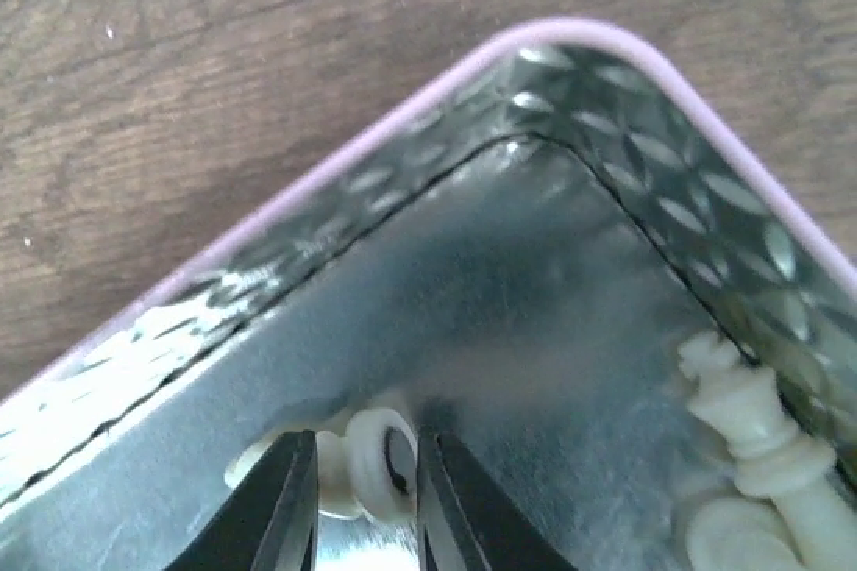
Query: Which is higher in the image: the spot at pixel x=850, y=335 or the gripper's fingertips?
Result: the spot at pixel x=850, y=335
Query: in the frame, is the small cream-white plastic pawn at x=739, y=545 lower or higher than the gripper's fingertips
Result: lower
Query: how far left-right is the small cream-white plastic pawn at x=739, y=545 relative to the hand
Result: 0.056m right
